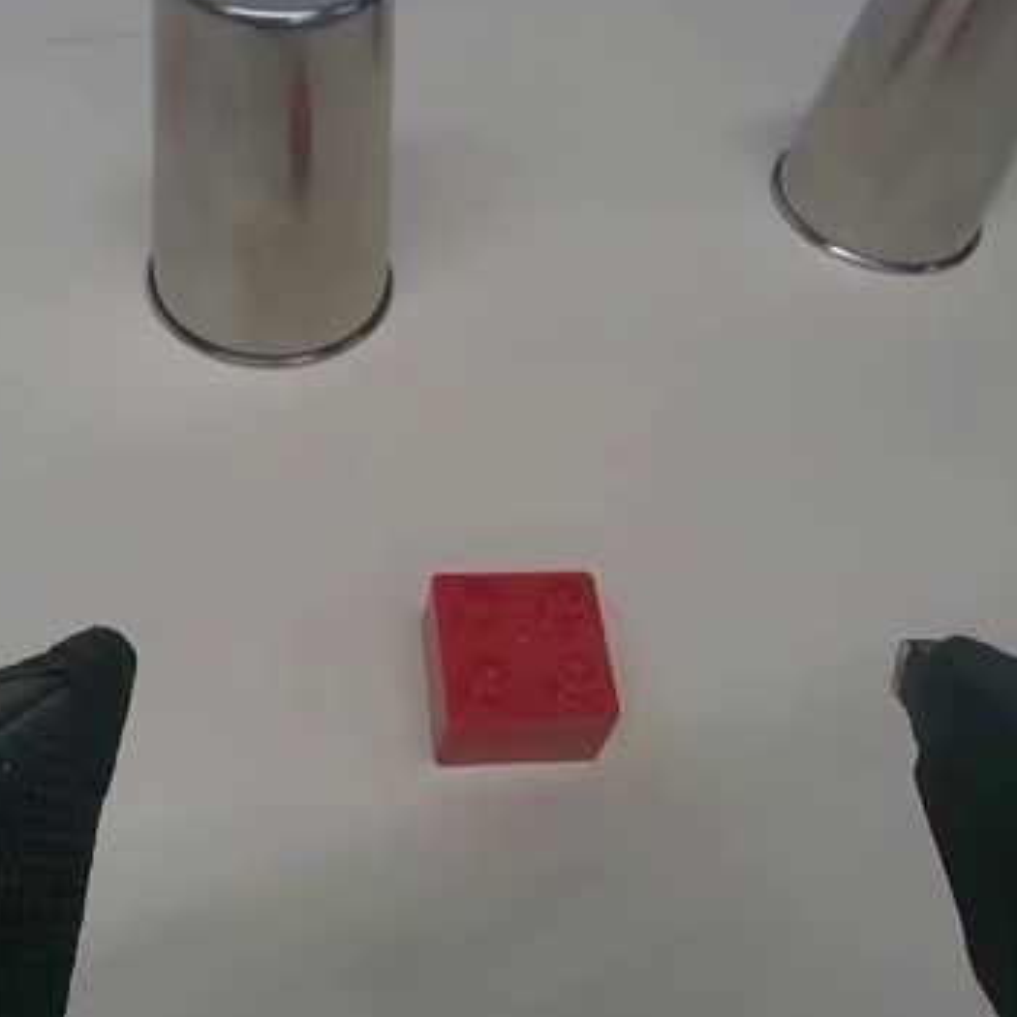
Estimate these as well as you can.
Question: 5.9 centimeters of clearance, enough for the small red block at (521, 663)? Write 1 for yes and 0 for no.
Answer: 1

